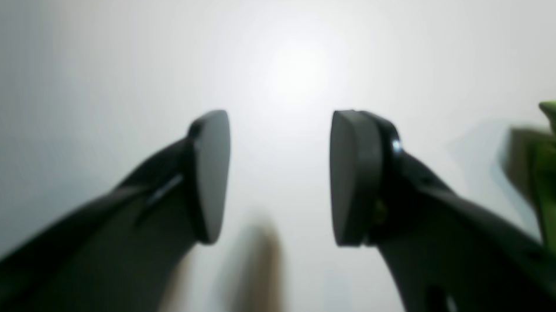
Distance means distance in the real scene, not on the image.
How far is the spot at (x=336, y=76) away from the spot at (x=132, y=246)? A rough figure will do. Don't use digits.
sixteen centimetres

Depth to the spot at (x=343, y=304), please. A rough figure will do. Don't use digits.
sixteen centimetres

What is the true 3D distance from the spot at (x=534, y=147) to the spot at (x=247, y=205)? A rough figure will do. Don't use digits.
nineteen centimetres

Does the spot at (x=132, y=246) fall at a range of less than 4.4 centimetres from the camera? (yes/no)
no

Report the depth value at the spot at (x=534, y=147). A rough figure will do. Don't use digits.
twenty centimetres

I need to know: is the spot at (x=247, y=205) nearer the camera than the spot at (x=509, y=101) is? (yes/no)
yes

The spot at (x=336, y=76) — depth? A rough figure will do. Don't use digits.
nineteen centimetres

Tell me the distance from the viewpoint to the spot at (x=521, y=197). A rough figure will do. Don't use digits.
nineteen centimetres

